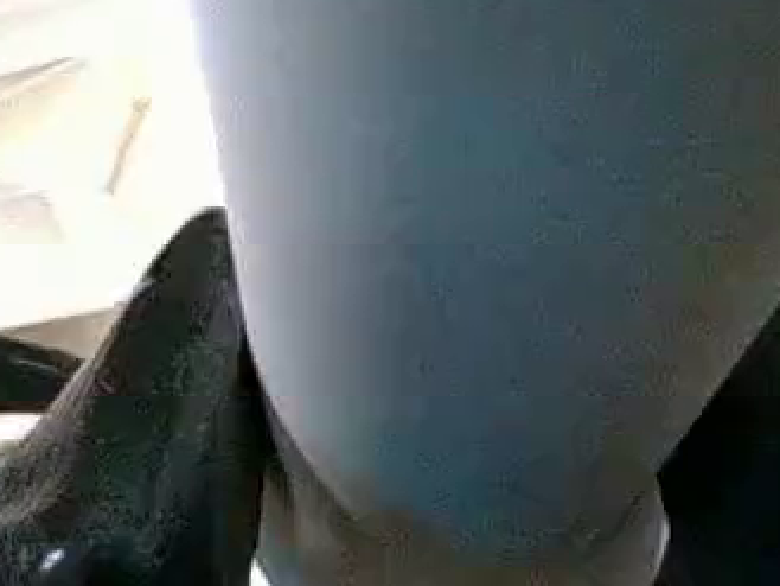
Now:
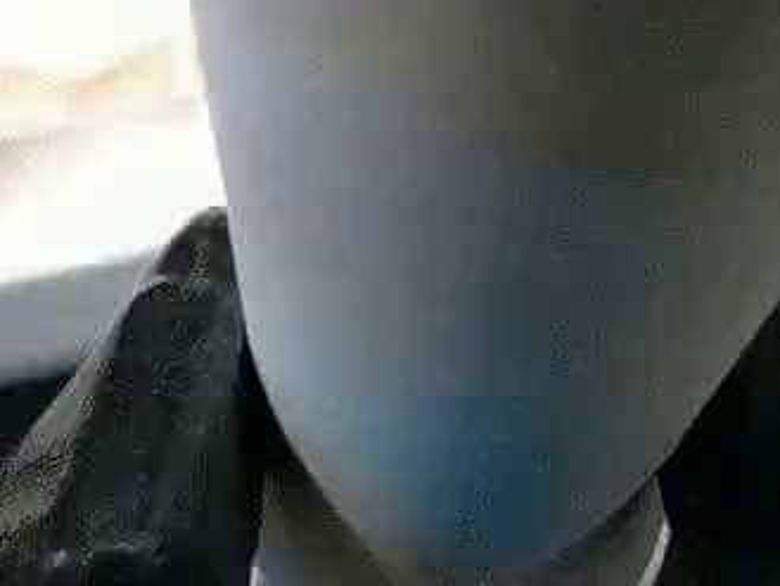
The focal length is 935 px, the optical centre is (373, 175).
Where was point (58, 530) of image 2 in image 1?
on the gripper
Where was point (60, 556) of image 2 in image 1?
on the gripper
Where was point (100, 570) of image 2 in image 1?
on the gripper
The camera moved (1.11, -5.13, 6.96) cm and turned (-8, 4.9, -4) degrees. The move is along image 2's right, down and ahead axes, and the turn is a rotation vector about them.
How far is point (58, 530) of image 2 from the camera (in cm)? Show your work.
Same point in image 1: it moves with the camera, so can't triangulate
Depth by eye: about 6.2 cm
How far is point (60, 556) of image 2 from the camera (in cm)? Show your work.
Same point in image 1: it moves with the camera, so can't triangulate
Depth by eye: about 6.1 cm
